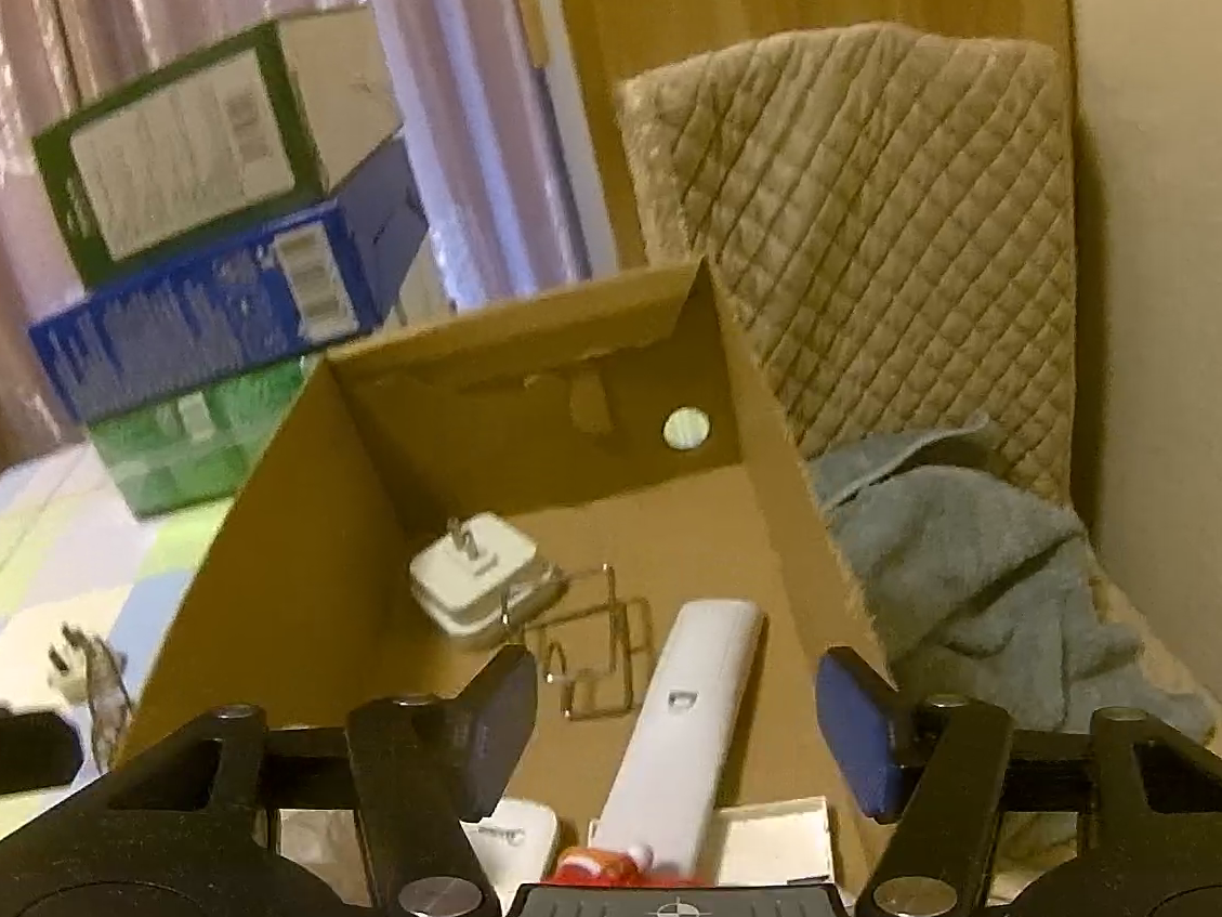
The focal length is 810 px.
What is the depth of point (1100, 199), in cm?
74.0
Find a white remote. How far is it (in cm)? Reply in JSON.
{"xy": [657, 812], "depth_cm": 27.4}
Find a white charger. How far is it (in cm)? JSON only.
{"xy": [483, 573], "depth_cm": 38.8}
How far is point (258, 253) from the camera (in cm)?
45.7
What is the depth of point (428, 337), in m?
0.400
